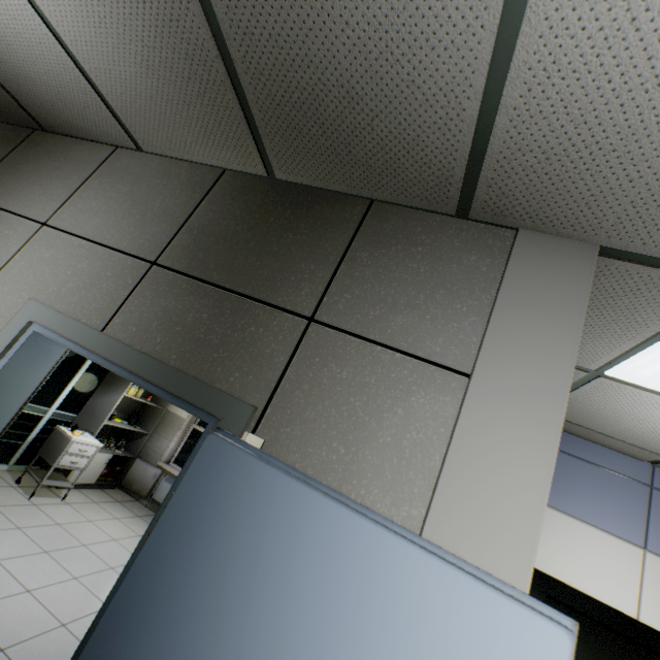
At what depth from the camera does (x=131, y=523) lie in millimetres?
5137

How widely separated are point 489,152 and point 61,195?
2.44m

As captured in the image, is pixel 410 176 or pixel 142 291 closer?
pixel 410 176

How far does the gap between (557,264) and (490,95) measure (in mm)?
659

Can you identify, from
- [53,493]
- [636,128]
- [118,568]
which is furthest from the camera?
[53,493]

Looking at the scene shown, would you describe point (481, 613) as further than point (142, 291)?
No

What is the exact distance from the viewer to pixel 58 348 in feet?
5.69

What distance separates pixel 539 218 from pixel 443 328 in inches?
22.8

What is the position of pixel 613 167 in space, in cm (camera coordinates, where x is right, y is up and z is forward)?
(89, 51, 103)

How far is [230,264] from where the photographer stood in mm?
1594

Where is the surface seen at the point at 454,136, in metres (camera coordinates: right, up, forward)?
(0.44, 0.68, 1.17)

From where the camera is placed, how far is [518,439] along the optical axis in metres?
1.04

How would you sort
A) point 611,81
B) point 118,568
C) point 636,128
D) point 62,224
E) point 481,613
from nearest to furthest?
1. point 481,613
2. point 611,81
3. point 636,128
4. point 62,224
5. point 118,568

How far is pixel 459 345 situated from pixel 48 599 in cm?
423

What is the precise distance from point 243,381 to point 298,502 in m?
0.53

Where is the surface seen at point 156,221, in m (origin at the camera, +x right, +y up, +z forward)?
(-0.96, 0.60, 1.82)

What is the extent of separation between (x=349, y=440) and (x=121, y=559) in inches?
184

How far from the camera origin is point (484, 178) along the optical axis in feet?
4.11

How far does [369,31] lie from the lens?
1002 mm

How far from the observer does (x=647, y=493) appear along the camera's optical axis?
277cm

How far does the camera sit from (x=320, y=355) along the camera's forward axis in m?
1.31

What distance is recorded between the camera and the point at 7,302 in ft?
5.70

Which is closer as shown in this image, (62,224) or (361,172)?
(361,172)
